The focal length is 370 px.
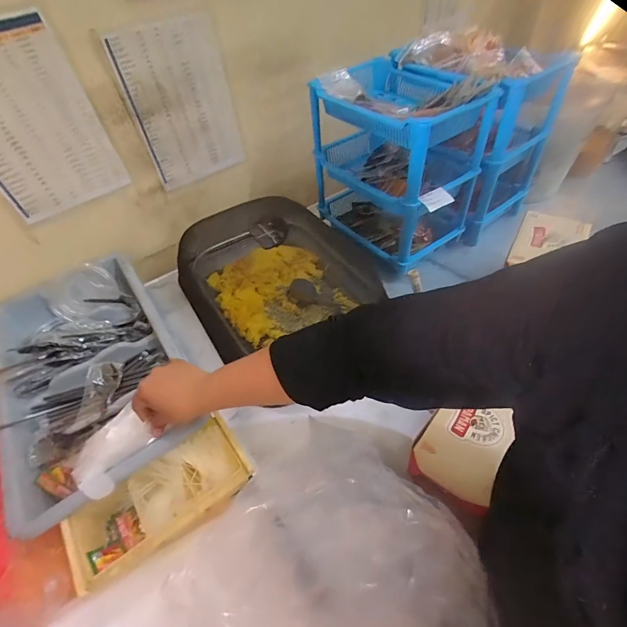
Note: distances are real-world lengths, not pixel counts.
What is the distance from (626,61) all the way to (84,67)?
1769mm

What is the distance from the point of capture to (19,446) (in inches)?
21.46

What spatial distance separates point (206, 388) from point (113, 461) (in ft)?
0.59

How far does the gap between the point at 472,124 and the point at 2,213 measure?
90.8 centimetres

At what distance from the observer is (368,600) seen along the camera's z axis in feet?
1.22

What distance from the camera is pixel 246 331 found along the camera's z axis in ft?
2.24

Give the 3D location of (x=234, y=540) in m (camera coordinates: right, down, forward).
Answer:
(-0.103, 0.296, 0.476)

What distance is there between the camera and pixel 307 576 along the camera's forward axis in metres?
0.41

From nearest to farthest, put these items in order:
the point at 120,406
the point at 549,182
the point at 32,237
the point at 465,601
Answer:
the point at 465,601, the point at 120,406, the point at 32,237, the point at 549,182

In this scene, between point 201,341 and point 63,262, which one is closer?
point 201,341

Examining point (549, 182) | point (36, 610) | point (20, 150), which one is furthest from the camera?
point (549, 182)

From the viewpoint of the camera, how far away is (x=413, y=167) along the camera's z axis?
712 millimetres

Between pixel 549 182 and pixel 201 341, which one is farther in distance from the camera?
pixel 549 182

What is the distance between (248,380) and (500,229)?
2.484 ft

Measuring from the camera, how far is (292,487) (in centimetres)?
51.3

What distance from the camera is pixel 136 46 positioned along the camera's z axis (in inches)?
25.82

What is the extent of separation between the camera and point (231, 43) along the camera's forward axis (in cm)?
71.8

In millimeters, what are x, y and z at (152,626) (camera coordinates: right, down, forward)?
(-187, 363, 425)

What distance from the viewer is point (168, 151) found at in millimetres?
785

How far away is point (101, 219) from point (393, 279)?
0.64 metres

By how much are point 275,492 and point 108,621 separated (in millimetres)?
235

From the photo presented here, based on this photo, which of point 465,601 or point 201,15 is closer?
point 465,601

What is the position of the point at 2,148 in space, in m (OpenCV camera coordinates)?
(-0.530, -0.281, 0.623)
